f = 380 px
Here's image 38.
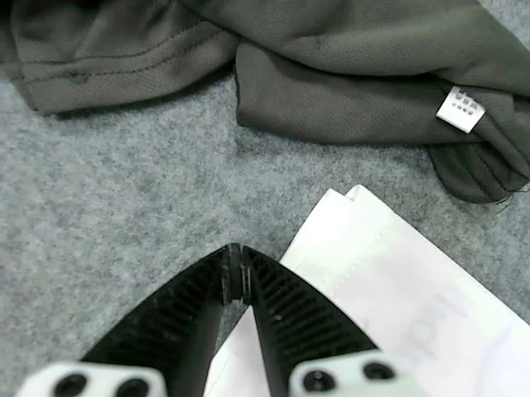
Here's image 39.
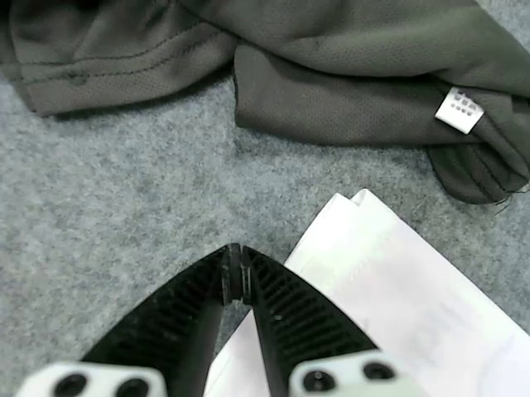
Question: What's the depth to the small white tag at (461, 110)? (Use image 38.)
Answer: 14.0 cm

